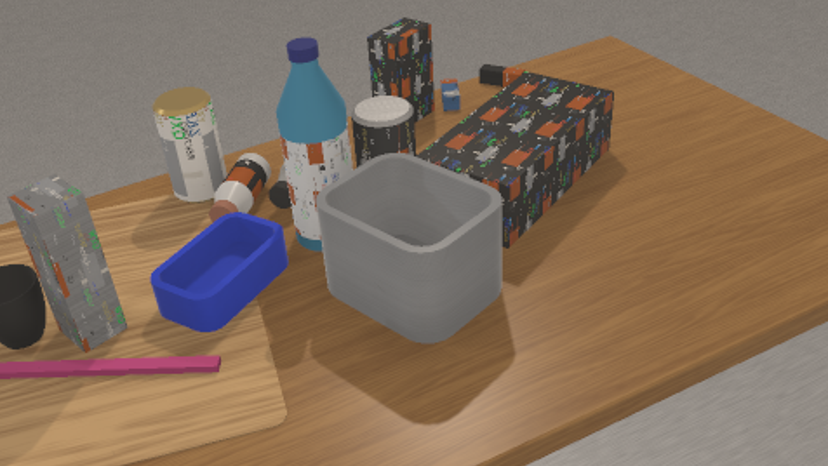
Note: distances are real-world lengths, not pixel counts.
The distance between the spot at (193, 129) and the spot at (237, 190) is 8.3 centimetres.
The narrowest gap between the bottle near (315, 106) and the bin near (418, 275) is 2.4 centimetres.
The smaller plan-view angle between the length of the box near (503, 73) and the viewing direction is 62 deg.
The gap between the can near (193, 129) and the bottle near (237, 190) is 0.9 centimetres.
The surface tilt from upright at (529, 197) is 0 deg.
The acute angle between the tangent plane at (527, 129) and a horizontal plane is 0 deg.
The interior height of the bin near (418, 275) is 9.5 centimetres.
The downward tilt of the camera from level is 35 deg.
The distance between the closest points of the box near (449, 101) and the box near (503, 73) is 4.1 centimetres.
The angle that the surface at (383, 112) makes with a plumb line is 89 deg.
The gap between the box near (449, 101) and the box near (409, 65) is 1.1 centimetres.
